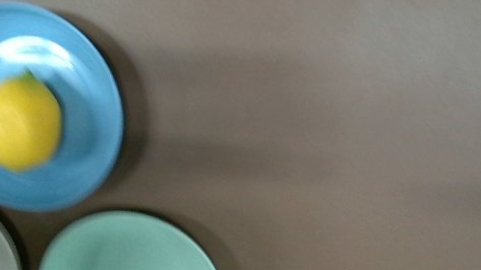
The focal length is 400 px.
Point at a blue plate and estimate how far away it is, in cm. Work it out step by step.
Position in the image: (7, 38)
Endpoints: (41, 8), (41, 210)
Size in pixels = 210 - 8 = 202 px
Real size ≈ 19.6 cm
Depth = focal length * real size / size in pixels = 400 * 19.6 / 202 = 38.8 cm
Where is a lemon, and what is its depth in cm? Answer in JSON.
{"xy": [18, 114], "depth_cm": 33.7}
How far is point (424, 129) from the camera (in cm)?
37.4
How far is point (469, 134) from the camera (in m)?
0.37
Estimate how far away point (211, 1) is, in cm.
36.2
